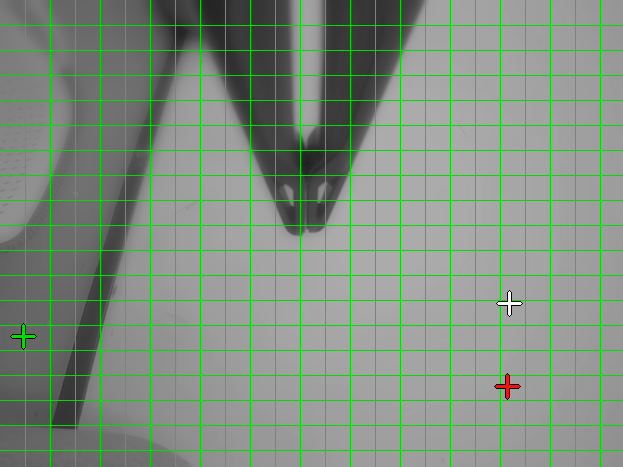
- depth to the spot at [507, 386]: 17 in
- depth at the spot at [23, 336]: 18 in
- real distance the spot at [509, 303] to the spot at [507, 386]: 5 in
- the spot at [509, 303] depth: 19 in
